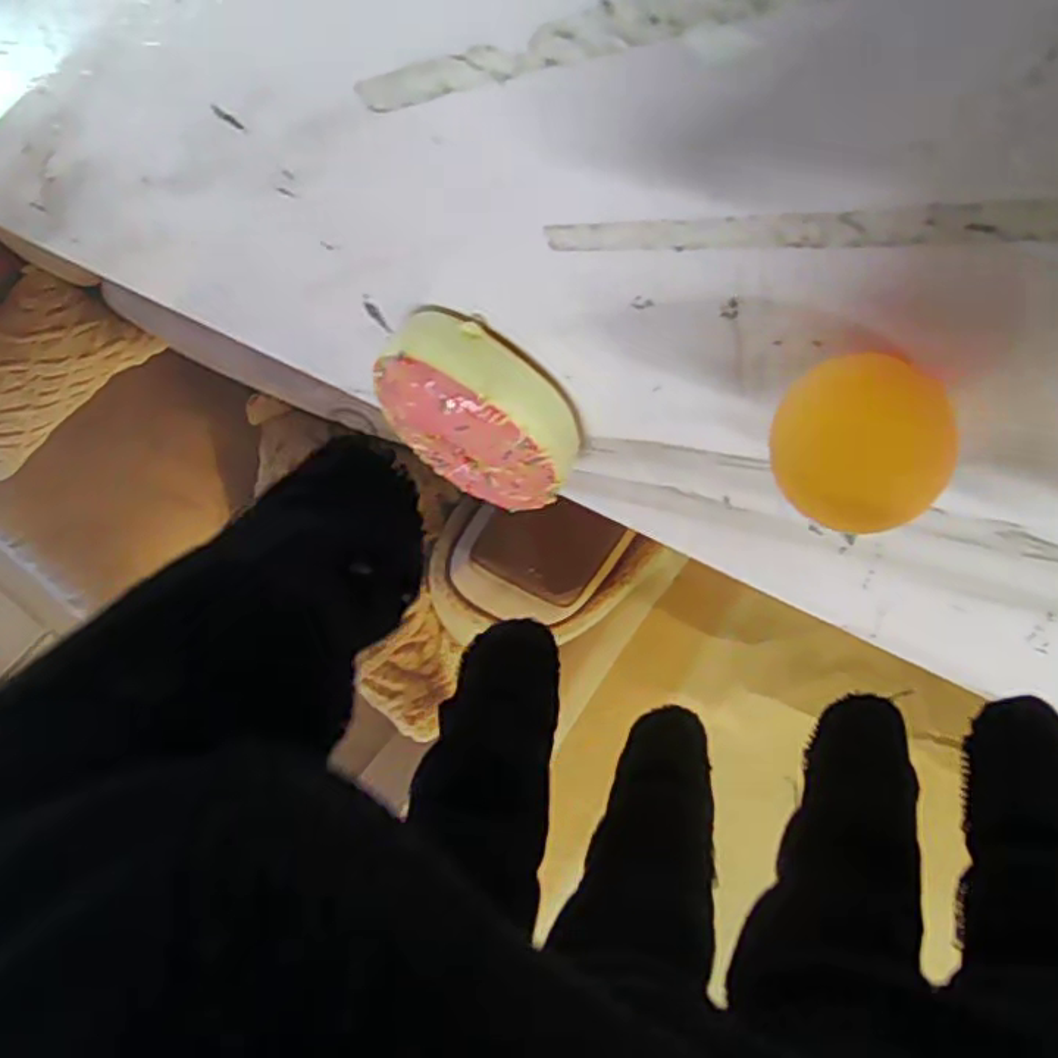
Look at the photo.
Does the ball measure less than 1.7 cm from side to side? (Y/N)
N

Compare the depth of the ball and the donut. Which is farther?
The donut

